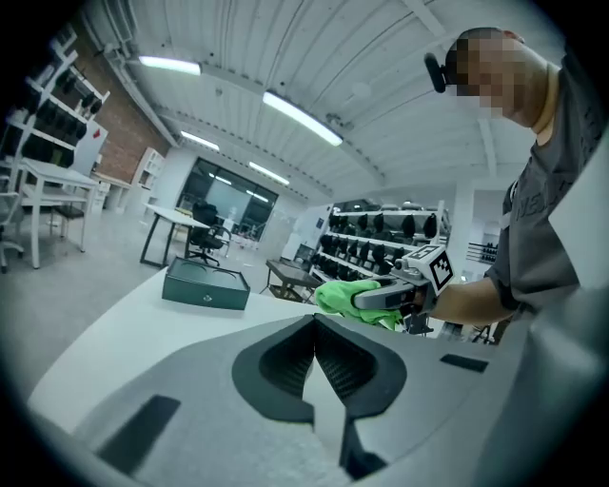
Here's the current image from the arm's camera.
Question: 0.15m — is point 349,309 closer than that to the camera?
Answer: no

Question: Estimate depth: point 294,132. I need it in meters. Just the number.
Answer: 2.34

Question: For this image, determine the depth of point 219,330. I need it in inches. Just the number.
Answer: 11

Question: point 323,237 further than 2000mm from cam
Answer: yes

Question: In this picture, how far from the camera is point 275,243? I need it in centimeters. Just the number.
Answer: 473

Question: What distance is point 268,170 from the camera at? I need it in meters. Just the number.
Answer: 3.74

